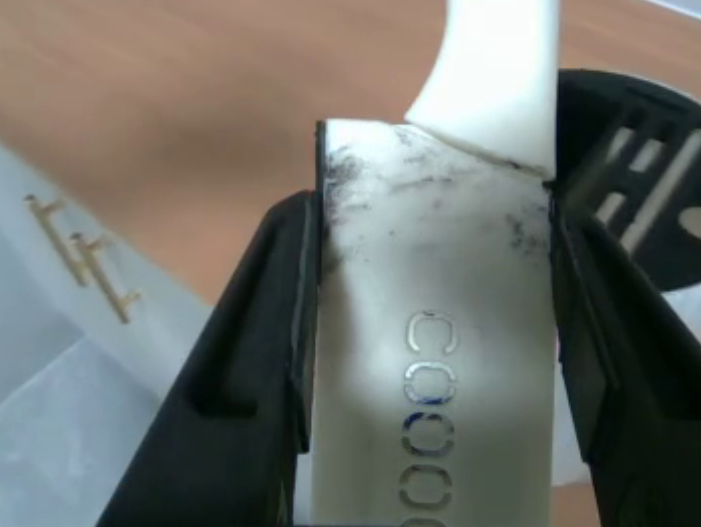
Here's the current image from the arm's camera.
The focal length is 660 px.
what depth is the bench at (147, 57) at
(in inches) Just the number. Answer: 30.9
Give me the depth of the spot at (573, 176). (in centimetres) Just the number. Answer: 31.4
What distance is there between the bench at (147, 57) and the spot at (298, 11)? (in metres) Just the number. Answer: 0.198
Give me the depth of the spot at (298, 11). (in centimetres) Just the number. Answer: 83.9
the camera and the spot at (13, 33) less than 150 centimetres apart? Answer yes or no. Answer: Yes.
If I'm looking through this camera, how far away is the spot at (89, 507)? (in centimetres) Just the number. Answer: 134.1
